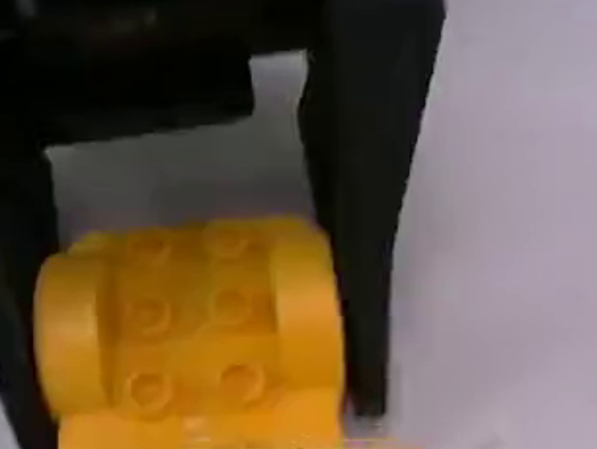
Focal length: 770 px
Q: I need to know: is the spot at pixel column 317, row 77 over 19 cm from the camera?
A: No
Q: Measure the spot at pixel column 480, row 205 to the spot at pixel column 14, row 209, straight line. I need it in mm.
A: 112
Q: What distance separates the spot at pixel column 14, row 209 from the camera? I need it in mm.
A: 137
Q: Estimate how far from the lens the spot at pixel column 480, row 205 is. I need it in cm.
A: 19.4
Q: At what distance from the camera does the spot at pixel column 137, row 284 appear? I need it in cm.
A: 15.0
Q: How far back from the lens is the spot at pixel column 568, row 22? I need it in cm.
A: 23.6
